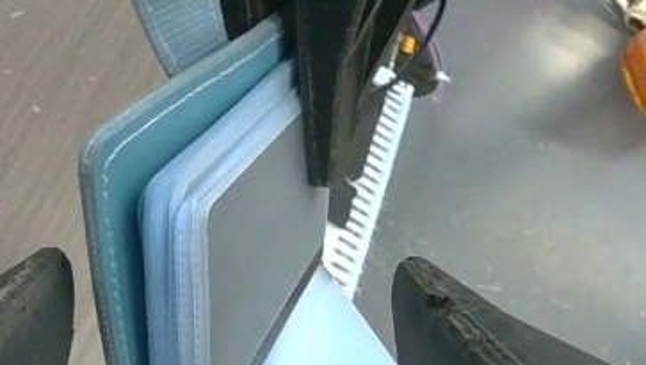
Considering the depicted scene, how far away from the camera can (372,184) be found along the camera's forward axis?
632mm

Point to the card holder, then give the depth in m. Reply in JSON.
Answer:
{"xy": [113, 210], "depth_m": 0.120}

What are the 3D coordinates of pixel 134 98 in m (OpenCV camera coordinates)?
(-0.139, -0.061, 0.551)

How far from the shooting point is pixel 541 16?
0.842 metres

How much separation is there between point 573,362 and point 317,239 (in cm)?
12.4

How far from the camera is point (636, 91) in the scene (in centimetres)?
85.8

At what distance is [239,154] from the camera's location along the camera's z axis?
0.143 m

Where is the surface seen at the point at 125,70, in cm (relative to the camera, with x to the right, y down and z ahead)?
(-14.7, -8.3, 55.7)

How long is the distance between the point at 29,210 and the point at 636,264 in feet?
1.830

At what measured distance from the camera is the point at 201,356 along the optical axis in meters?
0.138

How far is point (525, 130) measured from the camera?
0.754m

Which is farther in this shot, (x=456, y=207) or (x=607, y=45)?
(x=607, y=45)

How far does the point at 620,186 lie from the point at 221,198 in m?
0.727

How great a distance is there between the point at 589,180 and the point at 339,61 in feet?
2.148

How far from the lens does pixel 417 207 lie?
2.121ft

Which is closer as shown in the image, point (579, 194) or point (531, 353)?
point (531, 353)

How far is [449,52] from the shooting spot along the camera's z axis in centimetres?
74.5

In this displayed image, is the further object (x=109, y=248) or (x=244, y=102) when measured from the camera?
(x=244, y=102)
